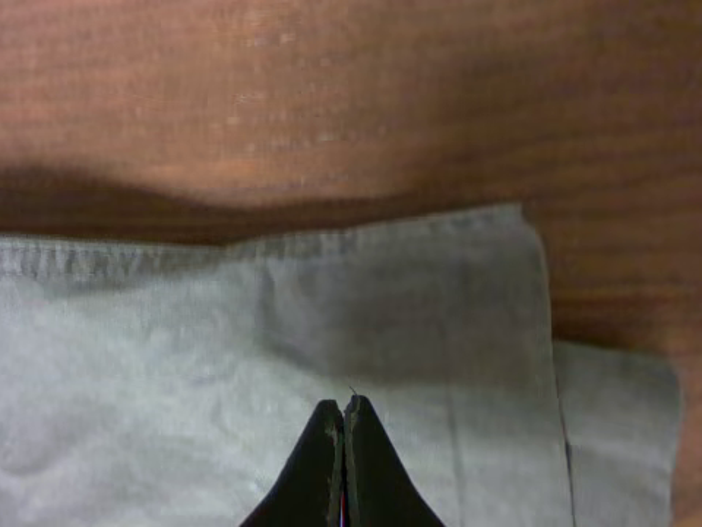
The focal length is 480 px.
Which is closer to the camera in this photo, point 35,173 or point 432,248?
point 432,248

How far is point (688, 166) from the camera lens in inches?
4.87

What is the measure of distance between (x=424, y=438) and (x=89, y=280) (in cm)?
11.3

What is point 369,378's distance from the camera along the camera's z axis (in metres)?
0.138

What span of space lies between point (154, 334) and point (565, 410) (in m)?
0.121

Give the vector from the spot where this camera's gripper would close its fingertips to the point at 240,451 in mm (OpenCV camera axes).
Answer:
(-33, 24, 52)

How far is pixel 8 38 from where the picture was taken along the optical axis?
6.06 inches

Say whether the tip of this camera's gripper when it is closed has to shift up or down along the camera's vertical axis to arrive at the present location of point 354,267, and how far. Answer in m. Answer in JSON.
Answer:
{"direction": "up", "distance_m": 0.033}

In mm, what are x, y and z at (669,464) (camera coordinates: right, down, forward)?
(85, 53, 126)

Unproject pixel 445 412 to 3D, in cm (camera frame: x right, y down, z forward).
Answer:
(2.7, 4.2, 13.6)

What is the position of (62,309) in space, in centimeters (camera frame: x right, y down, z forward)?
(-9.1, 1.5, 14.8)

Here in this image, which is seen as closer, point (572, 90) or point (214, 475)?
point (572, 90)

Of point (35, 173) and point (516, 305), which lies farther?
point (35, 173)

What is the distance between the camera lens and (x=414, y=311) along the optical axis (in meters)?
0.135

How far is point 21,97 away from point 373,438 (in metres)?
0.161

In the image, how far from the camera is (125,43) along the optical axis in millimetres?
147

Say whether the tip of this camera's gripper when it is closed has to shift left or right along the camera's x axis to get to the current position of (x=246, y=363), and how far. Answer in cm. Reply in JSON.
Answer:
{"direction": "left", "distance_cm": 3.0}

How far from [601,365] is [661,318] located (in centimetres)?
2.0

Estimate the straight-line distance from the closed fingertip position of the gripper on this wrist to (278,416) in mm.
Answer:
54

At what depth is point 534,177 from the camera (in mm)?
130

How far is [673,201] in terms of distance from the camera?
12.5cm

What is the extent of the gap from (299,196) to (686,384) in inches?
4.64

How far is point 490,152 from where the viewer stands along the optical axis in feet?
0.432

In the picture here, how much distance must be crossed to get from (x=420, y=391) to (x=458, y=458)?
0.022 m

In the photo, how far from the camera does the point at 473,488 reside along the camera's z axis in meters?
0.136
